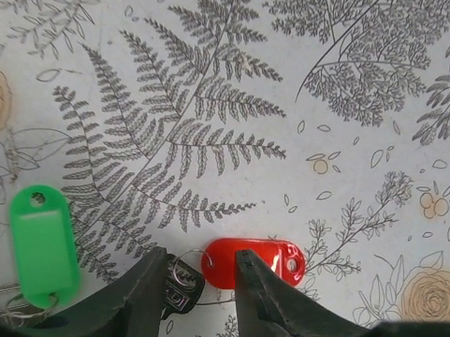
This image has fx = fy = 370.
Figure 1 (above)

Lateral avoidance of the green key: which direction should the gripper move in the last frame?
right
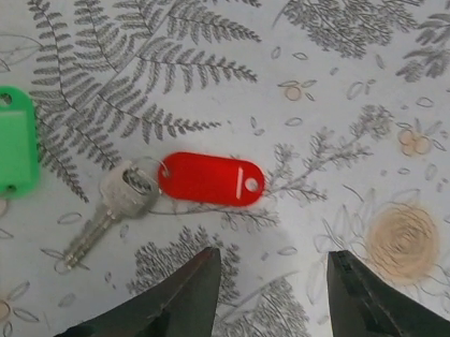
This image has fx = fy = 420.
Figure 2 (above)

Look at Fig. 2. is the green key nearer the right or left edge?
left
